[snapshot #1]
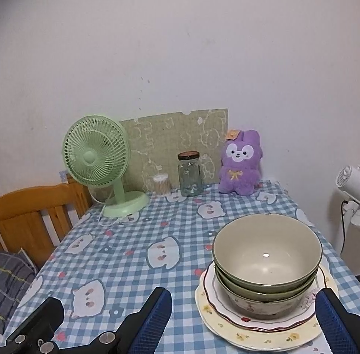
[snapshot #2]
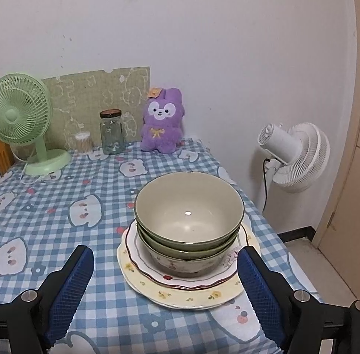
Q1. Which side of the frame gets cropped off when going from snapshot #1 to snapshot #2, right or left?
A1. left

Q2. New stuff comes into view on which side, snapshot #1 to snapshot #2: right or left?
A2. right

